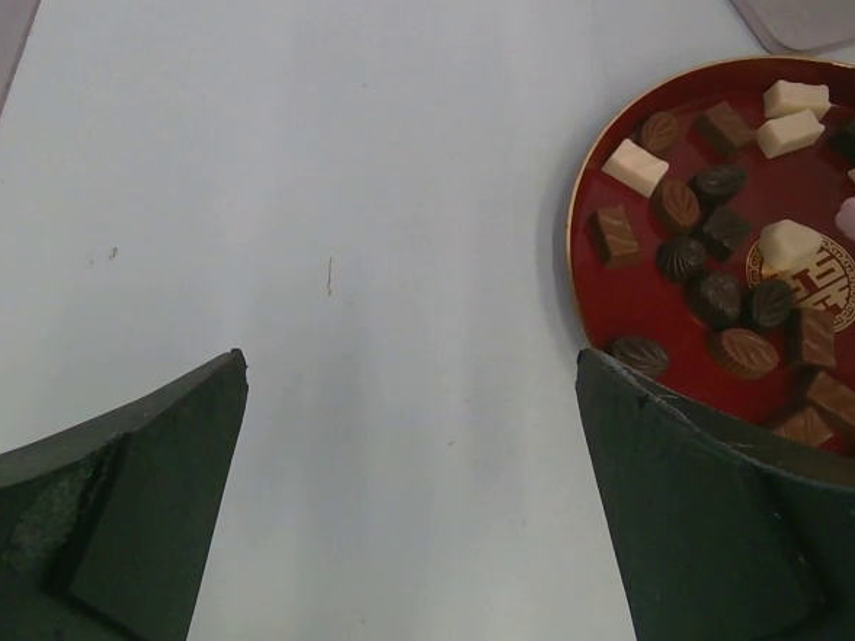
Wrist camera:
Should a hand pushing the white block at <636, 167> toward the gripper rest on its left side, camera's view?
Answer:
no
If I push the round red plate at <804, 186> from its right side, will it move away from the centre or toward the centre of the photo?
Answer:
toward the centre
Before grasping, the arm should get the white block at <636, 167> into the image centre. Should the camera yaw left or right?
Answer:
right
